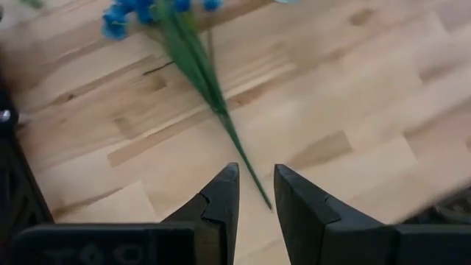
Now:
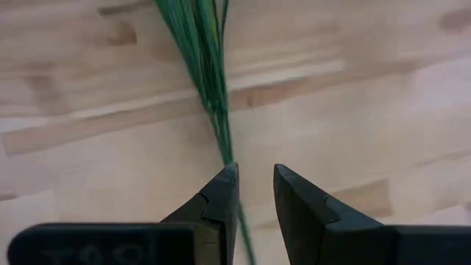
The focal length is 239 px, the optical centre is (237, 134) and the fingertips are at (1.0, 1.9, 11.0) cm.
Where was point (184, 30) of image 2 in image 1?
[191, 72]
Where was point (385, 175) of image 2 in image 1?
[341, 127]
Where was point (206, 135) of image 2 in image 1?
[219, 128]
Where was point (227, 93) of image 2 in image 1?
[225, 101]
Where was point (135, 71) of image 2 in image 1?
[169, 101]
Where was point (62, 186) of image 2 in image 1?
[145, 178]
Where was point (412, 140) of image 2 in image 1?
[353, 101]
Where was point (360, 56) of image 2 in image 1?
[304, 56]
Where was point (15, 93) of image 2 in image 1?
[109, 130]
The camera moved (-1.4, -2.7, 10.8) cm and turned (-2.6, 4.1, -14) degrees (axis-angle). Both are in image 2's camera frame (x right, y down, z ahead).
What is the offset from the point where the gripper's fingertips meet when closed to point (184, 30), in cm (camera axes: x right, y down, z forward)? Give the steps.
Same point in image 1: (191, 72)
Lens distortion: small
Without the rotation = (191, 72) rotated by (2.6, -4.1, 14) degrees = (191, 48)
Shift in y = 48 - 30 = 18 px
Pixels from centre = 48 - 134 = -86 px
Depth = (focal length * move down - pixels from centre * move ahead) / shift = (239 * (-2.7) - (-86) * 10.8) / 18 = (-645.3 - (-928.8)) / 18 = 283.5 / 18 = 15.8 cm
Right of the camera = (x - centre x) * depth / focal length = (184 - 237) * 15.8 / 239 = -3.5 cm
Down from the camera = (y - centre y) * depth / focal length = (30 - 134) * 15.8 / 239 = -6.9 cm
Offset = (right, down, depth) - fingertips = (-3.5, -6.9, 15.8) - (1.0, 1.9, 11.0) = (-4.5, -8.8, 4.8) cm
Between the fingers? no
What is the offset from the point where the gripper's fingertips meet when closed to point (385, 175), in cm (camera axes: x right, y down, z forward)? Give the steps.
Same point in image 1: (341, 127)
Lens distortion: small
Without the rotation = (341, 127) rotated by (2.6, -4.1, 14) degrees = (321, 139)
Shift in x = 321 - 385 = -64 px
Pixels from centre = 321 - 237 = 84 px
Depth = (focal length * move right - pixels from centre * move ahead) / shift = (239 * (-1.4) - 84 * 10.8) / (-64) = (-334.6 - 907.2) / (-64) = -1241.8 / (-64) = 19.4 cm
Right of the camera: about 12.2 cm
Down from the camera: about 3.4 cm
Offset = (right, down, depth) - fingertips = (12.2, 3.4, 19.4) - (1.0, 1.9, 11.0) = (11.2, 1.5, 8.4) cm
Between the fingers? no
